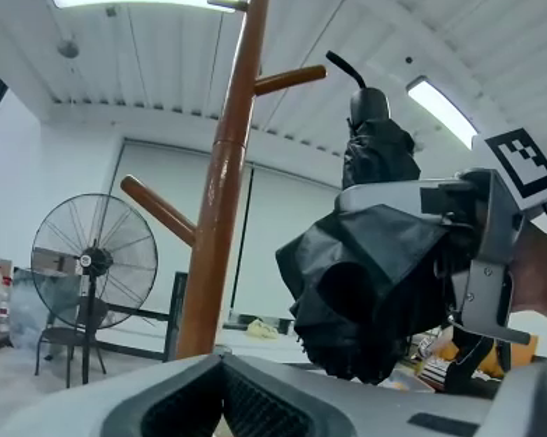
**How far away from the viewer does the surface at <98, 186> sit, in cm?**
195.3 cm.

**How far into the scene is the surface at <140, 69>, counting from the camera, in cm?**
169.3 cm.

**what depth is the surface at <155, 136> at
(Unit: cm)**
237.5 cm.

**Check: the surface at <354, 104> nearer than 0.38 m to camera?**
Yes.

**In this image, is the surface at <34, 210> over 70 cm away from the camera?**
Yes.

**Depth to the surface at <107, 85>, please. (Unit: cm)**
180.1 cm.

